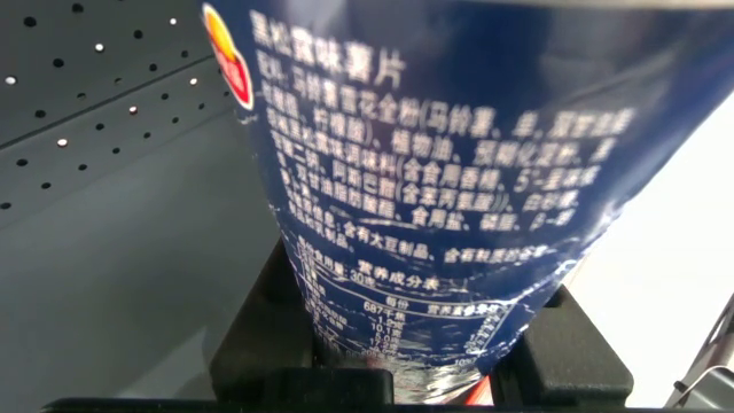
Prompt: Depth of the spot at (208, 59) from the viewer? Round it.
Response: 26 cm

